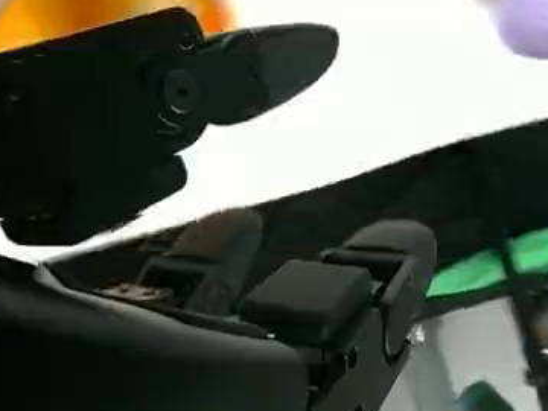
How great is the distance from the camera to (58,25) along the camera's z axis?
0.223 meters

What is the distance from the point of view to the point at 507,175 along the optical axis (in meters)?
0.863

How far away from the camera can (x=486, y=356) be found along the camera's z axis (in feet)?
5.377

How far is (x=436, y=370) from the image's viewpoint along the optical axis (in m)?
1.493

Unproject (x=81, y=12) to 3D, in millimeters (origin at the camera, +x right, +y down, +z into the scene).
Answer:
(-70, -70, 222)

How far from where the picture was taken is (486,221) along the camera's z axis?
0.864 m

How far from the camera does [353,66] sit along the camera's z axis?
0.351 metres

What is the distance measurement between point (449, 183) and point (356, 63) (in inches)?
23.09

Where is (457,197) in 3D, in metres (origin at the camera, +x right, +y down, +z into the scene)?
(0.277, -0.013, 0.883)

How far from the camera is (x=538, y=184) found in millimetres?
851

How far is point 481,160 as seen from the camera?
0.873m

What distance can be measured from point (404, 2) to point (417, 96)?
5.40 inches

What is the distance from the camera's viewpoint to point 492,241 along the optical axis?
2.817ft

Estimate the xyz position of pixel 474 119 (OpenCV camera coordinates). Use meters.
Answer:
(0.169, -0.073, 0.494)
